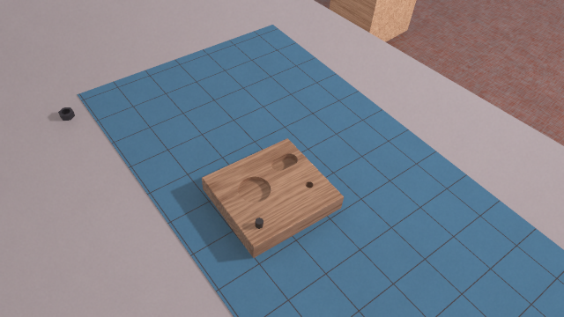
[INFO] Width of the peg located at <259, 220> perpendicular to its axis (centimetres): 0.7
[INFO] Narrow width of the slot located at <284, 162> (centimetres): 1.5
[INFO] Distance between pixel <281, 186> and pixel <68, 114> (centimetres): 23.7
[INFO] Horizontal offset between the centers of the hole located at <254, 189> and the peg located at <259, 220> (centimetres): 3.8
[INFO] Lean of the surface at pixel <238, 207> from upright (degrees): 90
